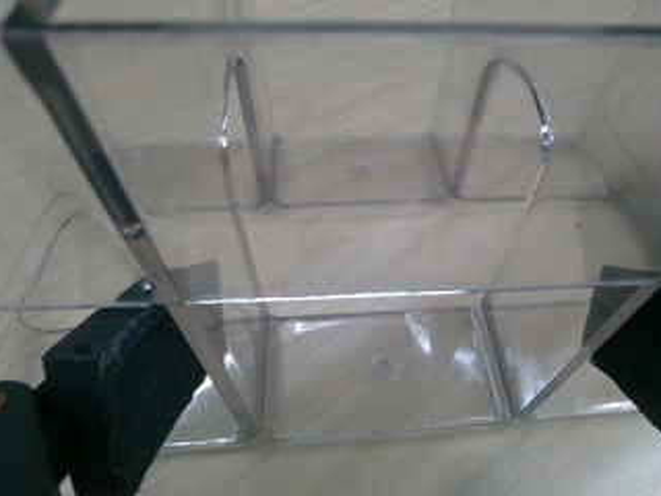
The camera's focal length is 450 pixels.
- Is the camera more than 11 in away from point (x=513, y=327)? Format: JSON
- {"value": false}
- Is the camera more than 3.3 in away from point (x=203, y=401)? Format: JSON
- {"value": true}
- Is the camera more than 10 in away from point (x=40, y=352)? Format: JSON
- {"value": false}
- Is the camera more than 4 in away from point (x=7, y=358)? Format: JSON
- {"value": true}
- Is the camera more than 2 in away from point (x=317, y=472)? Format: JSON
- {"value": true}
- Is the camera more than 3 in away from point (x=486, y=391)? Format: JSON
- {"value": true}
